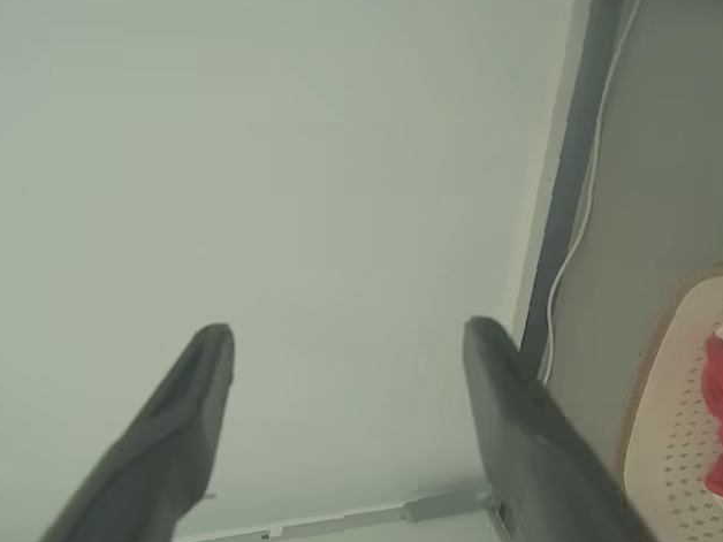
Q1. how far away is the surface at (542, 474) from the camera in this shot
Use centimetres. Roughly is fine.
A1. 8

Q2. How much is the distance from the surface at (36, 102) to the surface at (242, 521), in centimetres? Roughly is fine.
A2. 73

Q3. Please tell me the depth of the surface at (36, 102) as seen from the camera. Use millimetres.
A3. 617

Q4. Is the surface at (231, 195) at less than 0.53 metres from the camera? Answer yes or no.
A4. no

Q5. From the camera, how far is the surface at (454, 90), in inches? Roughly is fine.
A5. 29

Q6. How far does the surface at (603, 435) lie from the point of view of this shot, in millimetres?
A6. 792

